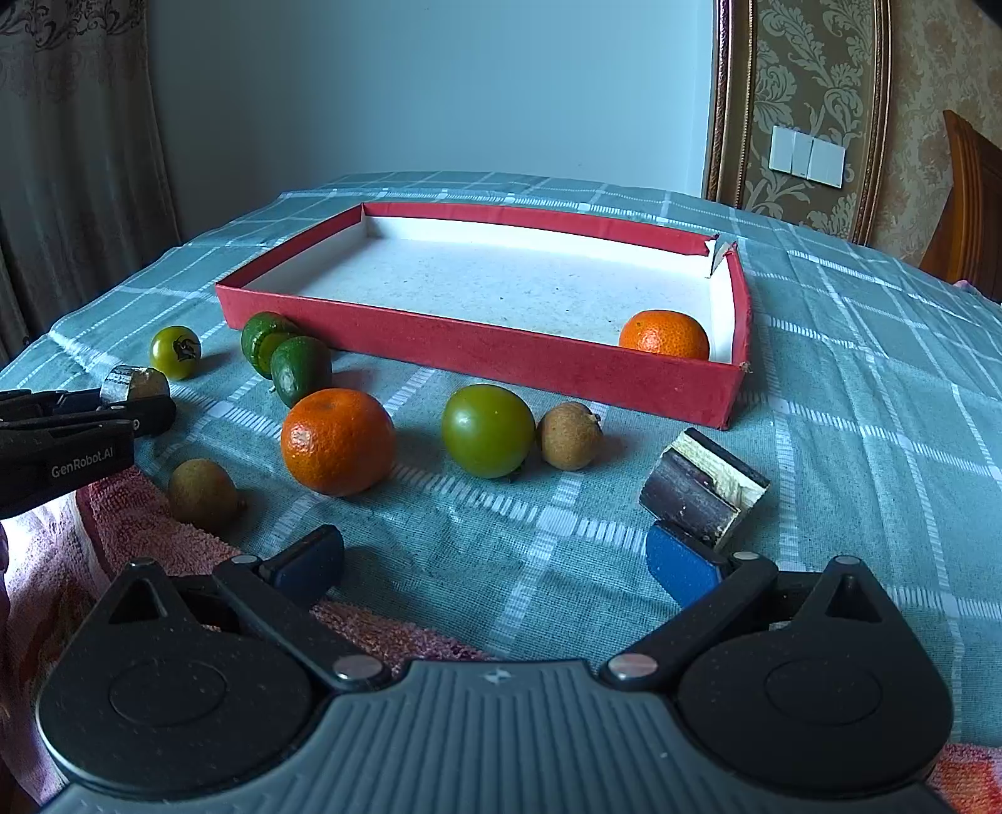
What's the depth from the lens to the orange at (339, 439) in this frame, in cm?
Around 15.7cm
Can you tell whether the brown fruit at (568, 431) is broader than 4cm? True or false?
False
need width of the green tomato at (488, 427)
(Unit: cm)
Around 3.4cm
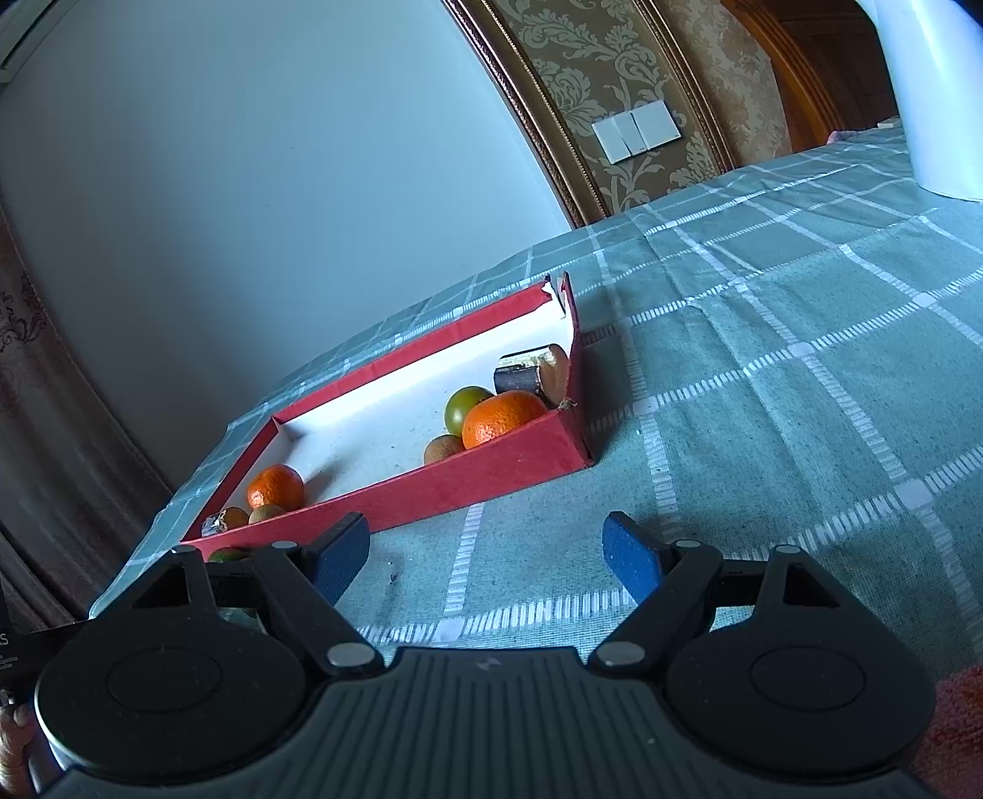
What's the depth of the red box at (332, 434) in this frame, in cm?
Around 40.3cm
